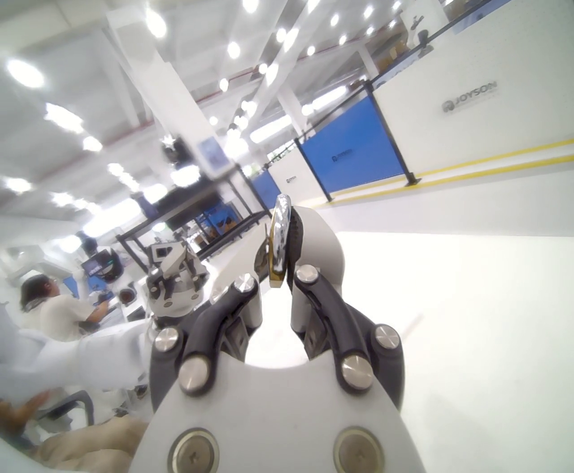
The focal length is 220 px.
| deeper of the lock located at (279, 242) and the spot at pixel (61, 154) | The spot at pixel (61, 154) |
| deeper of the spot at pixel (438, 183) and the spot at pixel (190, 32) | The spot at pixel (190, 32) |
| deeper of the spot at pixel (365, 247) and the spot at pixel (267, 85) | The spot at pixel (267, 85) |
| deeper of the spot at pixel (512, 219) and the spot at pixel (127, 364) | The spot at pixel (512, 219) |
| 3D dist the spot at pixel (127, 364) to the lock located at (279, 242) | 0.42 m |
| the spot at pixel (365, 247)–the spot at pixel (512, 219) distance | 1.18 m |
